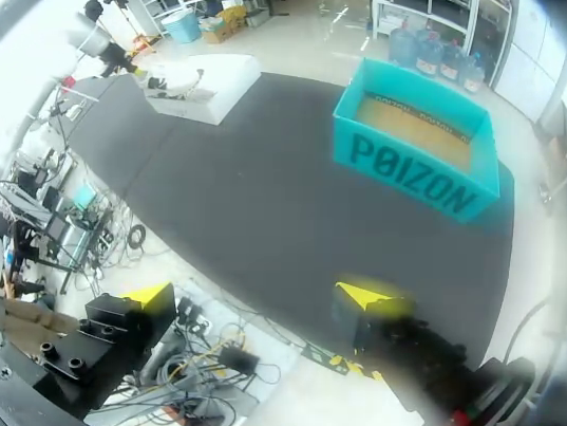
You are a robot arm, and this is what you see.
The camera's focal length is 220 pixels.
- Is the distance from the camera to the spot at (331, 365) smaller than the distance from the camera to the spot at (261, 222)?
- no
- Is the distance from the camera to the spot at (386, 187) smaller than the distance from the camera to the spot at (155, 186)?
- yes
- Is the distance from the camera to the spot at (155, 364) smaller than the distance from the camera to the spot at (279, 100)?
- no
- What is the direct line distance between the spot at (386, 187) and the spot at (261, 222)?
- around 32.0 centimetres
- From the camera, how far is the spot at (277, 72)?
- around 192.1 centimetres
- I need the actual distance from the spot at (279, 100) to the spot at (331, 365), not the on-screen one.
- around 124.7 centimetres
